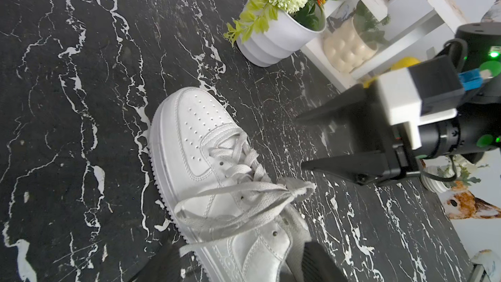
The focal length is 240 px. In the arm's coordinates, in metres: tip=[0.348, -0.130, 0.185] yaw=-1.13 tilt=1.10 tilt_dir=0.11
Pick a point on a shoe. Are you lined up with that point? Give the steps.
Shoe: at (245, 232)
Going straight down, the gripper lands at: (143, 264)
Offset right in the image ≈ 0.060 m
Offset up in the image ≈ 0.020 m
Image right, in the arm's axes = (cos(yaw), sin(yaw)) = (cos(-1.13), sin(-1.13)) = (0.427, -0.904)
Image up, in the arm's axes = (-sin(yaw), cos(yaw)) = (0.904, 0.427)
Move = offset right × image right + offset up × image up = 0.060 × (0.427, -0.904) + 0.020 × (0.904, 0.427) = (0.044, -0.046) m
Goal = tip + move = (0.348, -0.130) + (0.044, -0.046) = (0.392, -0.176) m
Length of the move = √(0.044² + (-0.046)²) = 0.064 m
Lined up (within 0.02 m)? 0.064 ≥ 0.02, so no
